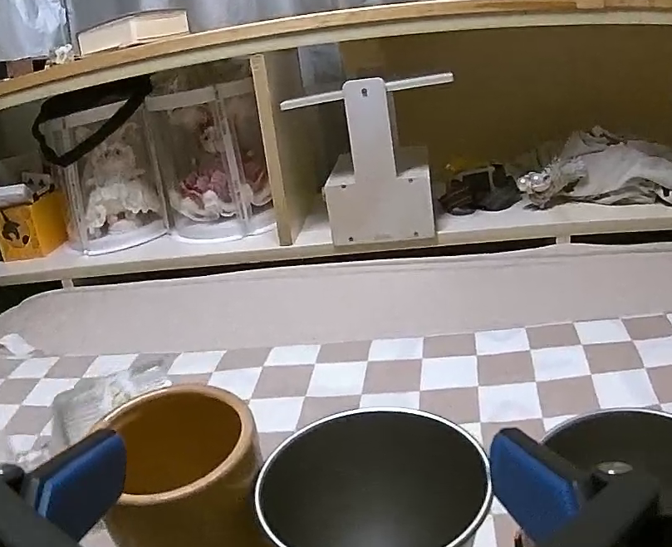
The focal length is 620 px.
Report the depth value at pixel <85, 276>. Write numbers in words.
eighty-five centimetres
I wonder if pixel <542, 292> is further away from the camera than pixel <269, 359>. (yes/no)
yes
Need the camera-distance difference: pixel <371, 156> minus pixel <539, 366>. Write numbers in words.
thirty-one centimetres
